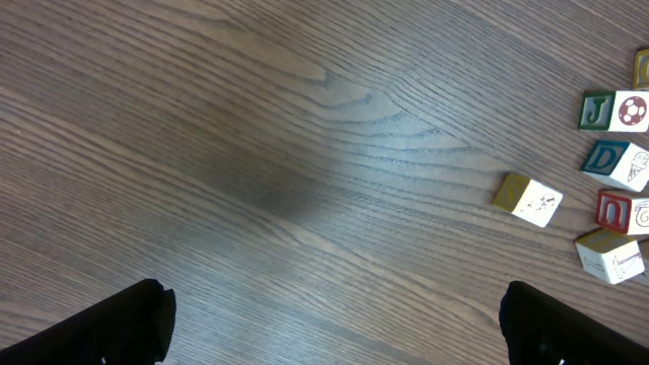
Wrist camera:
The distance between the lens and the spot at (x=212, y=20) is 244 millimeters.
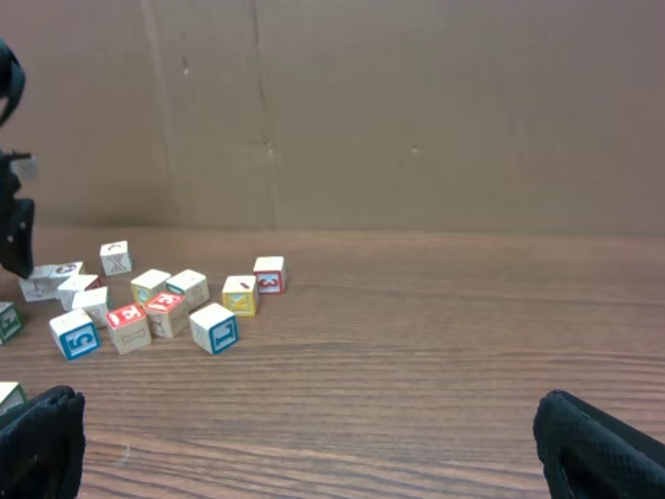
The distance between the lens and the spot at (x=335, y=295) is 482 millimeters.
